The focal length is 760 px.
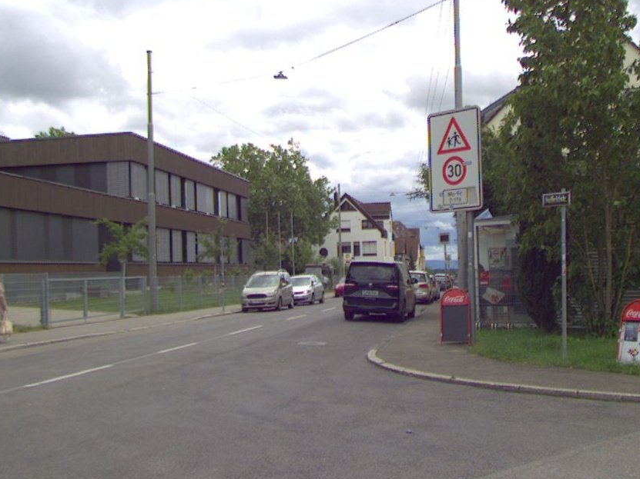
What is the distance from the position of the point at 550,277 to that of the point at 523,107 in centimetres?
385

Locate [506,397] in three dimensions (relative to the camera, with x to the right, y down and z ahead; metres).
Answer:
(2.31, 1.89, 9.46)

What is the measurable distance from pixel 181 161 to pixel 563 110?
149 feet

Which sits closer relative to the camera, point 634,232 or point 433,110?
point 634,232

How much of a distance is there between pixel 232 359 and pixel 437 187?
227 inches

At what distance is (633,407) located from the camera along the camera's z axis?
906 cm

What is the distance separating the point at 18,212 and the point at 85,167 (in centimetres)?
1352

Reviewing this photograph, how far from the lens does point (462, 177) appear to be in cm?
1553

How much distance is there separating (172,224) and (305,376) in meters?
44.5

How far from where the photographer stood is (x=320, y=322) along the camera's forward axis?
848 inches

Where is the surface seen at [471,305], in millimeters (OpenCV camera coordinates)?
(3905, 1653, 19787)

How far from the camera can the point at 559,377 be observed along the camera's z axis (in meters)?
10.9

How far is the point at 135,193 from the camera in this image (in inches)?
1908

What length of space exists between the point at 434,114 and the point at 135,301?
21.2 m

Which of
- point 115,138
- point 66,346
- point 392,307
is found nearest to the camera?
point 66,346

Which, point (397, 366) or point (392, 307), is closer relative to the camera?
point (397, 366)

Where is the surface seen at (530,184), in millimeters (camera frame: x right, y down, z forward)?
(3939, -986, 14459)

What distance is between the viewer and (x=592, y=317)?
14467 millimetres

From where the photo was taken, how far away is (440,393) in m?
9.72

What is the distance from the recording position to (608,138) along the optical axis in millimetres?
13492

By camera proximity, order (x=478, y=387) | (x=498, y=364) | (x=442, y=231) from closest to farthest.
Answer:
(x=478, y=387)
(x=498, y=364)
(x=442, y=231)

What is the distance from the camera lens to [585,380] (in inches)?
417

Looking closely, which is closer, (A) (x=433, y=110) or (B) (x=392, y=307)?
(A) (x=433, y=110)
